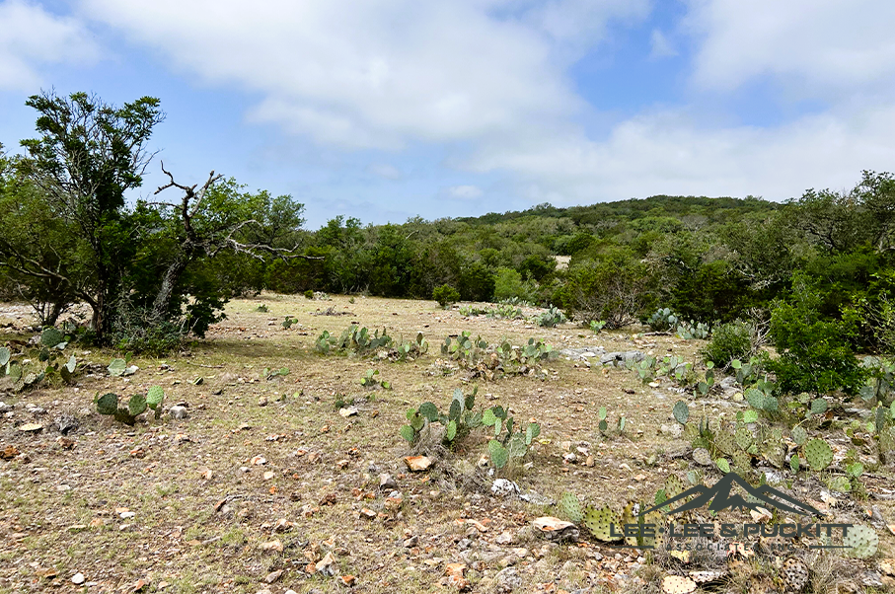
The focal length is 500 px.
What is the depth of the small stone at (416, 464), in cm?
425.0
